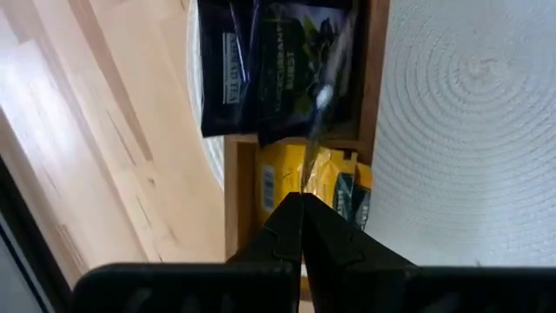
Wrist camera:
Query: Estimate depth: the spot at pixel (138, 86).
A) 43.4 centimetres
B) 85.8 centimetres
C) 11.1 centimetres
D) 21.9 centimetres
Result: D
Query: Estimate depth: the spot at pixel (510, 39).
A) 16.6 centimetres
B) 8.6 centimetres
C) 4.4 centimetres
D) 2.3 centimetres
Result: A
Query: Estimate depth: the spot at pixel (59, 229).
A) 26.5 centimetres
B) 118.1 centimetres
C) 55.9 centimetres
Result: A
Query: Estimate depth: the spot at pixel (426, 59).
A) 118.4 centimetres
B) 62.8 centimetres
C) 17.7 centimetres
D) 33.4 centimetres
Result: C
